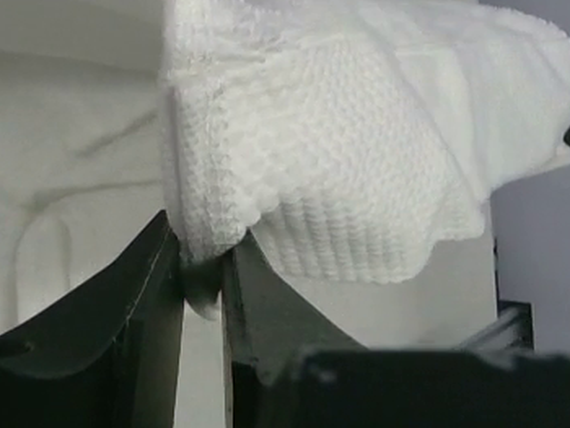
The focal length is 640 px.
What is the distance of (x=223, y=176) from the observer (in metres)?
0.140

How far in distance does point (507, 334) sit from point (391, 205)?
0.704 metres

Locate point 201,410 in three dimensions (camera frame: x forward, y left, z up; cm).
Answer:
(46.5, 6.0, -13.9)

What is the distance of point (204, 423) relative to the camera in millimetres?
468

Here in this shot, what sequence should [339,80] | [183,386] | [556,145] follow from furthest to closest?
[183,386]
[556,145]
[339,80]

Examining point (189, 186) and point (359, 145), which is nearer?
point (189, 186)

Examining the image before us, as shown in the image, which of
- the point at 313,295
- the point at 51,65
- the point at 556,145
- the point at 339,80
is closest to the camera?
the point at 339,80

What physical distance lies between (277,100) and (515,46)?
0.851 ft

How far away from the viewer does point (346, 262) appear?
0.196 meters

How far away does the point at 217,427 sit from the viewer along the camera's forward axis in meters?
0.478

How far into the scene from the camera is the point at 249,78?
0.494ft

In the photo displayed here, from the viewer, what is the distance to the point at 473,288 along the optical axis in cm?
77.3

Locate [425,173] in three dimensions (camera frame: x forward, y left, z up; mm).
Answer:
(208, -44, 13)

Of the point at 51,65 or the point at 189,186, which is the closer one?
the point at 189,186

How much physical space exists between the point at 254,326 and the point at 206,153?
0.061 m

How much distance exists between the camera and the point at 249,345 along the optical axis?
0.077 metres

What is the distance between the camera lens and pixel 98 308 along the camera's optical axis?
3.48 inches

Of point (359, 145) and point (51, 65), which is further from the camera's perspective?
point (51, 65)

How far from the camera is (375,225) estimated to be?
0.189m

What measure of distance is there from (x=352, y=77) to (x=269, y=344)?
0.389 ft

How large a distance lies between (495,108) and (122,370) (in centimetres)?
30.0

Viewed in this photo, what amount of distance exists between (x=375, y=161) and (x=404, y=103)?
0.025 metres

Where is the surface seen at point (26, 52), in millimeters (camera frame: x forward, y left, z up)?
(344, 146, 91)
